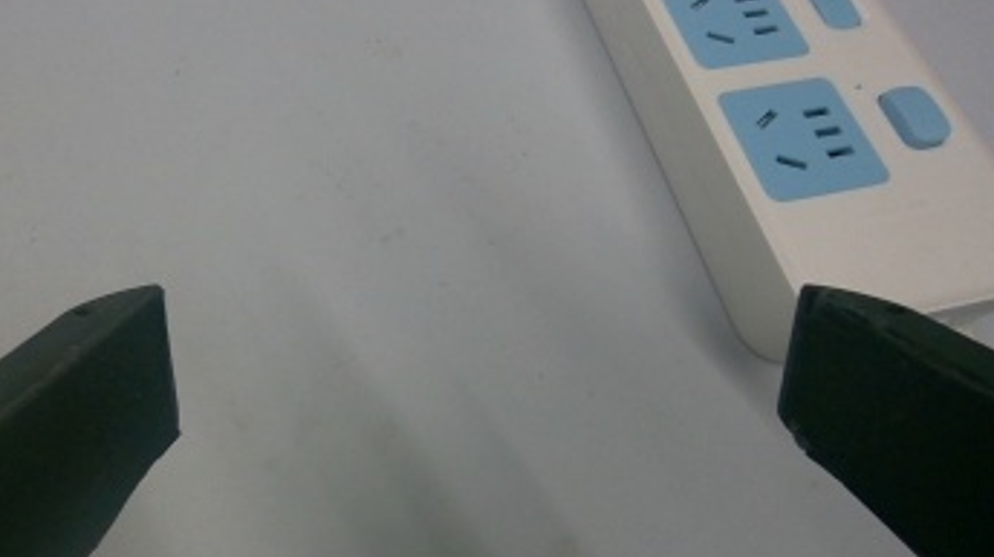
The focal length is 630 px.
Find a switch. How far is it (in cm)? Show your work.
Pixel: (908, 105)
Edges: (899, 88), (934, 145)
Size in the image = sqrt((934 - 899)^2 + (145 - 88)^2) = 67 px
True size: about 1.8 cm
Depth = focal length * true size / size in the image = 630 * 1.8 / 67 = 16.9 cm
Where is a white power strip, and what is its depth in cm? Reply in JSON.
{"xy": [845, 189], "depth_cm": 15.3}
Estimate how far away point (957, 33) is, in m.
0.220
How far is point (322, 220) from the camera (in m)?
0.176
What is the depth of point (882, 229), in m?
0.149
